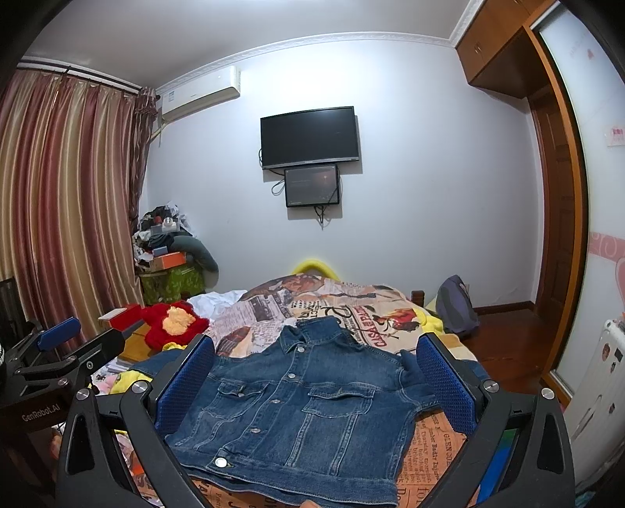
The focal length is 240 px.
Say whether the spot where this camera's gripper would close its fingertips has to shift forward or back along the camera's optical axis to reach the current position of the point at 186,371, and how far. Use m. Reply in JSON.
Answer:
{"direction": "back", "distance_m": 0.045}

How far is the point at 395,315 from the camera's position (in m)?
0.79

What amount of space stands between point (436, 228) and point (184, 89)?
2582mm

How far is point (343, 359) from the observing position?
0.57m

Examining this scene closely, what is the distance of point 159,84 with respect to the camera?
160.5 centimetres

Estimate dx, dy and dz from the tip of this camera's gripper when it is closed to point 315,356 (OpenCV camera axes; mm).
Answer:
(-1, 201, 458)

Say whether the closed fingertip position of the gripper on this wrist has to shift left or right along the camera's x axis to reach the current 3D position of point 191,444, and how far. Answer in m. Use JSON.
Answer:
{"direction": "left", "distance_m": 0.217}

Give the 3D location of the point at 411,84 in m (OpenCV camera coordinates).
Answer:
(0.785, -1.454, 1.433)

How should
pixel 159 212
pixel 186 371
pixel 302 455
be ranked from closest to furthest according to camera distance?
pixel 186 371 → pixel 302 455 → pixel 159 212

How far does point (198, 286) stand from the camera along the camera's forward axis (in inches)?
76.84

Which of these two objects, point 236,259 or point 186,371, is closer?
point 186,371

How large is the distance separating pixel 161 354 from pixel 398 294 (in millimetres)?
988

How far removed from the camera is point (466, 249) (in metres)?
1.66

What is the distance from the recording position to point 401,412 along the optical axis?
1.061 ft

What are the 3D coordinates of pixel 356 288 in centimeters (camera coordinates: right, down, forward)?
(19.5, 11.8, 110.3)

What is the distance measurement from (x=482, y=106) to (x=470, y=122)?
25.9cm

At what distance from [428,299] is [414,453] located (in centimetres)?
172.7

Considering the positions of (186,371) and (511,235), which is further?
(511,235)

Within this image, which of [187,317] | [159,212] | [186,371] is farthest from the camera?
[159,212]

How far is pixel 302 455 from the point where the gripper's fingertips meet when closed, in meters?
0.26

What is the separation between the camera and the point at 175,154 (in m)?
1.89

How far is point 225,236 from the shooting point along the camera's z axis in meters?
1.97

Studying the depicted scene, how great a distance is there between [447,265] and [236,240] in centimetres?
176.5

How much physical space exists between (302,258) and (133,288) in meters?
1.48

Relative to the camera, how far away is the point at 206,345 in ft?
0.34

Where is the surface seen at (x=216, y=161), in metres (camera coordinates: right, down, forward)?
(-0.862, -0.895, 1.841)

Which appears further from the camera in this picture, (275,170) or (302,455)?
(275,170)
